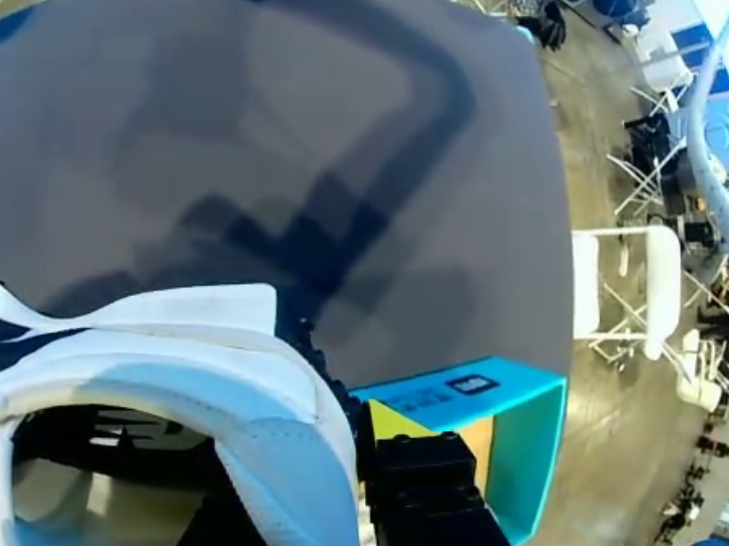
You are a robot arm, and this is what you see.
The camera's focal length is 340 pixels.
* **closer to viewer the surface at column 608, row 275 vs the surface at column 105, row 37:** the surface at column 105, row 37
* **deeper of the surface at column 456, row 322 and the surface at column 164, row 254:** the surface at column 456, row 322
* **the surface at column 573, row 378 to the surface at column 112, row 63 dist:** 2481 mm
